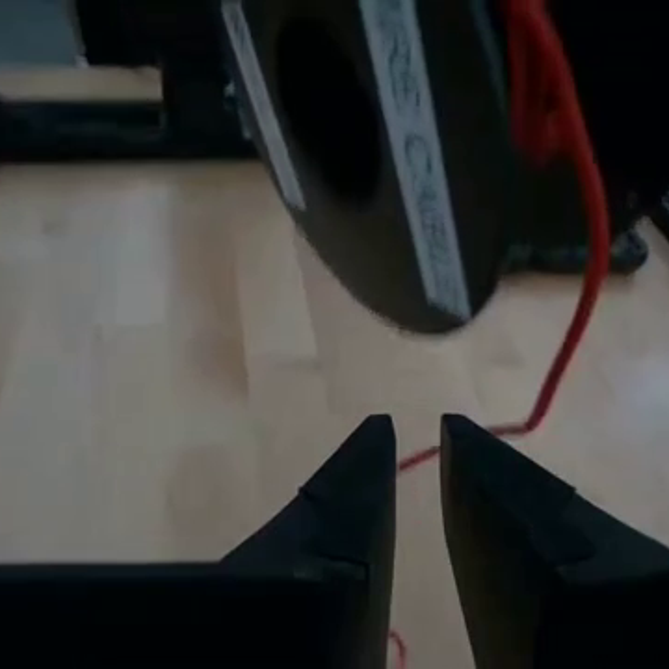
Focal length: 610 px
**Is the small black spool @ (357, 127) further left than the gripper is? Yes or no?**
Yes.

